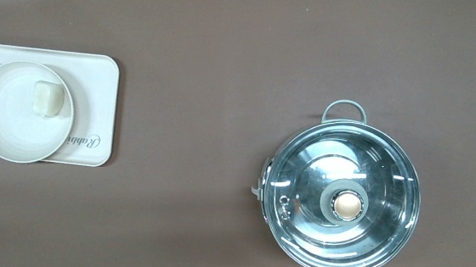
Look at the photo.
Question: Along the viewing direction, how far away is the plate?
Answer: 64.9 cm

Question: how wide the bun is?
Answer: 5.9 cm

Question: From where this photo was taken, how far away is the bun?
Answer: 64.0 cm

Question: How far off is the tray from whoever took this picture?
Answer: 64.4 cm

